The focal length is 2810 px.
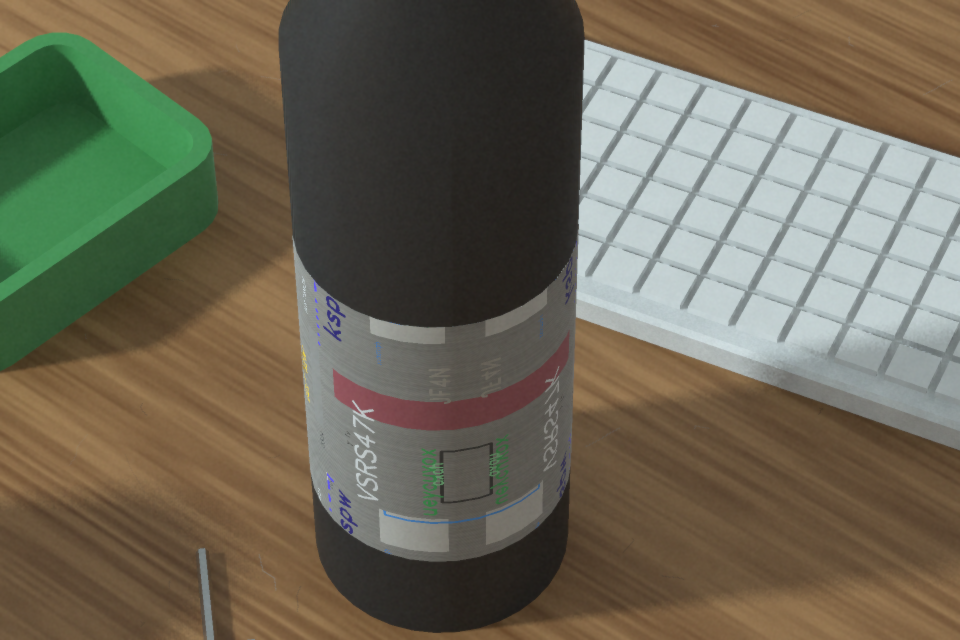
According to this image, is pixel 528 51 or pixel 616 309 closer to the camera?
pixel 528 51

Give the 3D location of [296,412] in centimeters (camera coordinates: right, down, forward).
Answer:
(-6.6, 3.3, 101.6)

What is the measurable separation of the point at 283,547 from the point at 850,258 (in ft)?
0.78

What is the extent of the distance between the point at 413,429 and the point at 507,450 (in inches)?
1.35

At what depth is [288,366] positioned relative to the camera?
103.1cm

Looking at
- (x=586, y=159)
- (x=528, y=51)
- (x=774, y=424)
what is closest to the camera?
(x=528, y=51)

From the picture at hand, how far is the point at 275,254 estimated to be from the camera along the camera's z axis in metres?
1.07

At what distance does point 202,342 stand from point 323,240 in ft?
0.72

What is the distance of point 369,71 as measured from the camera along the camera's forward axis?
775mm

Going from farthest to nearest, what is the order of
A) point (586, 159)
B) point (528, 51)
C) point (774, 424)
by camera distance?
point (586, 159) > point (774, 424) > point (528, 51)

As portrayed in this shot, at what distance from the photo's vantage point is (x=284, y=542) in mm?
977

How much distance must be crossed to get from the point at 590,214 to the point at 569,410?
16.0 centimetres

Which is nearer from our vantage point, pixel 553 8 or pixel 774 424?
pixel 553 8

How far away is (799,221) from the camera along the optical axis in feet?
3.46

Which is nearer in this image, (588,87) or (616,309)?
(616,309)

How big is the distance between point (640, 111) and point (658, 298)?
0.10 metres

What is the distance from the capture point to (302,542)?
97.7 centimetres

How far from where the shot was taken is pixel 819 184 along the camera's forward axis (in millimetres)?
1069

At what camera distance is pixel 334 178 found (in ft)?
2.63

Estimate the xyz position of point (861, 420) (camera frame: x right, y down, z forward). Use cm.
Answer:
(13.7, 3.6, 101.3)

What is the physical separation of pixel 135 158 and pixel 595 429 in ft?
0.73

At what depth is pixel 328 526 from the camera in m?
0.94

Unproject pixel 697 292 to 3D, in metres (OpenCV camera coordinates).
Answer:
(0.080, -0.010, 1.032)
